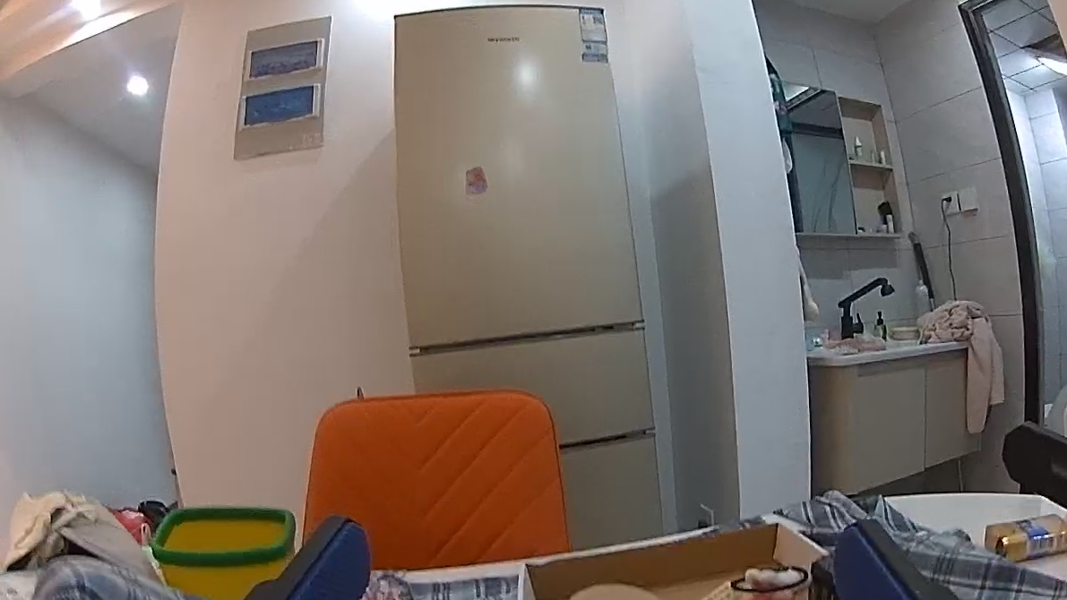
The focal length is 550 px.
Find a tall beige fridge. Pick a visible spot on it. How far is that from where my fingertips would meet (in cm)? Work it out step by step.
Where the fingertips would meet: pixel (596, 504), depth ≈ 13.1 cm
Tall beige fridge: pixel (518, 246), depth ≈ 116.3 cm
Ahead = object depth - fingertip depth = 116.3 - 13.1 = 103.2 cm
Right of the fingertips ≈ -16.9 cm
Down from the fingertips ≈ -28.1 cm
Distance = √(ahead² + right² + down²) = √(103.2² + (-16.9)² + (-28.1)²) = 108.3 cm
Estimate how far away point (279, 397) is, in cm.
149.2
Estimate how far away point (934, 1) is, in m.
1.62
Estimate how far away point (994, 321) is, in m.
1.70
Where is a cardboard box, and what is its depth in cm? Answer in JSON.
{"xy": [677, 570], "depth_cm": 46.4}
